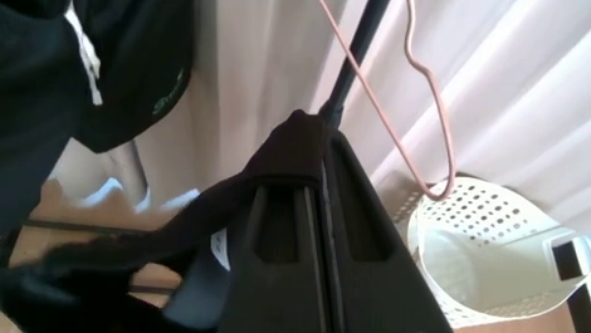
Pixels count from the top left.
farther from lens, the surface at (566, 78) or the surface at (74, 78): the surface at (566, 78)
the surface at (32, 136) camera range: 50.2 cm
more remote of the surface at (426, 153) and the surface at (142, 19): the surface at (426, 153)
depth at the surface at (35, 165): 53.8 cm
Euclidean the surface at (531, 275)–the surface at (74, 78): 122.0 cm
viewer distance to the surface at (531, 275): 117.2 cm
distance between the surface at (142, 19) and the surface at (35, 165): 24.5 cm
